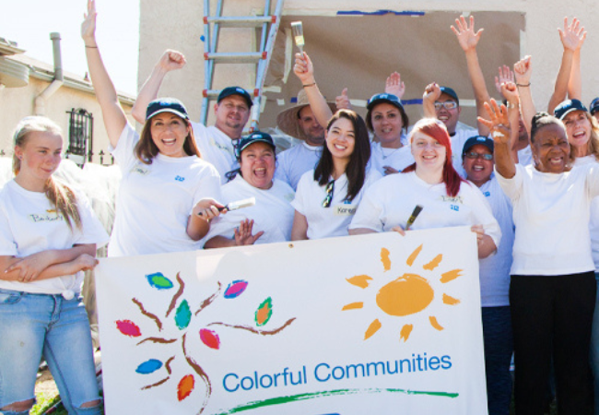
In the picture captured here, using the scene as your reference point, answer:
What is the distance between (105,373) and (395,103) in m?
2.64

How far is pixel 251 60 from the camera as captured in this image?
546 centimetres

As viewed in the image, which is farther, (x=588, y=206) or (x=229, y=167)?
(x=229, y=167)

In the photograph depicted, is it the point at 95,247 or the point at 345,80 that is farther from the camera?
the point at 345,80

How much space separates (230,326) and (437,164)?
145 centimetres

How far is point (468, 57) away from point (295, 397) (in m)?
2.84

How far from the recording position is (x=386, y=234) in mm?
3240

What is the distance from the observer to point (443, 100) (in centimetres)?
458

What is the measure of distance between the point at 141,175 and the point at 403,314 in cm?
168

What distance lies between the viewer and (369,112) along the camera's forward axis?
174 inches

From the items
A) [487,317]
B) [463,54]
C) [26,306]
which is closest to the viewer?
[26,306]

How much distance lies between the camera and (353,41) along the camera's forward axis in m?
5.95

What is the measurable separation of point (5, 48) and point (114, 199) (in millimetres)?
8352

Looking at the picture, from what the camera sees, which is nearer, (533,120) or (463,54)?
(533,120)

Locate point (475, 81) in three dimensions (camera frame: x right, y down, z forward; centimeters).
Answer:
(133, -95, 449)

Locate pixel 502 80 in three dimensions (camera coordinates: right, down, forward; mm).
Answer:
(1681, -1048, 4902)

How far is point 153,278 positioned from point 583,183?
245cm

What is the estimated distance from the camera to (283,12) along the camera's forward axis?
5793 mm

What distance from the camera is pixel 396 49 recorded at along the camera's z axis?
5.95 m

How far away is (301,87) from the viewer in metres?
5.96

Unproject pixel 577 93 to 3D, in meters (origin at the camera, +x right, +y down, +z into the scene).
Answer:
(2.07, -0.85, 4.41)

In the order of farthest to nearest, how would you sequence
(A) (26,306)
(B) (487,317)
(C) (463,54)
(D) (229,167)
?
1. (C) (463,54)
2. (D) (229,167)
3. (B) (487,317)
4. (A) (26,306)

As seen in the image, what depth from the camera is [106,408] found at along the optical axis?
3.11 metres
